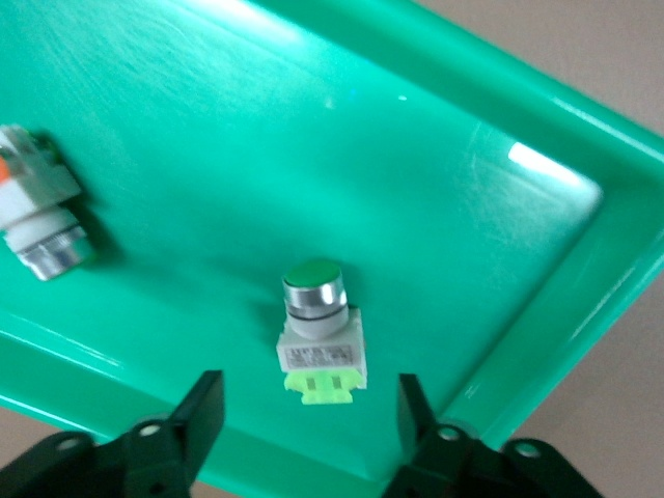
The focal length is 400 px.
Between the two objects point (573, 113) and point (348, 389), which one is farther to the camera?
point (348, 389)

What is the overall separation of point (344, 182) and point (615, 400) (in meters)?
0.189

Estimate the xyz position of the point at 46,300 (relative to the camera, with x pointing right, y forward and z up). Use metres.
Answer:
(-0.155, 0.214, -0.025)

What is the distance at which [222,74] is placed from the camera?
16.3 cm

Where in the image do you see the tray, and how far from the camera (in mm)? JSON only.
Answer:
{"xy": [436, 176], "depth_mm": 174}

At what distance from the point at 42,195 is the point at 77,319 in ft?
0.267

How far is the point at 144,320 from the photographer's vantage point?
215mm

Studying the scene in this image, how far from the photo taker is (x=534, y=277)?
0.620ft

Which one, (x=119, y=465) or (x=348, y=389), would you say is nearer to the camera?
(x=119, y=465)

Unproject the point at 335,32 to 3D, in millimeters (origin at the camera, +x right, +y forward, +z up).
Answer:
(0, 150, 83)

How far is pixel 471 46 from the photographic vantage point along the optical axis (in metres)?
0.133

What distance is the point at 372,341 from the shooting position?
21.0 cm

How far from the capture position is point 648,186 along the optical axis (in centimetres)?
15.2

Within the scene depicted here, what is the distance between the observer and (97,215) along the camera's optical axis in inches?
7.57

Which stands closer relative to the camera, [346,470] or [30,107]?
[30,107]

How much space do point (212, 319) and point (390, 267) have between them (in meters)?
0.097

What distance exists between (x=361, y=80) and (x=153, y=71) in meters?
0.086

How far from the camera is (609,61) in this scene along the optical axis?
151mm
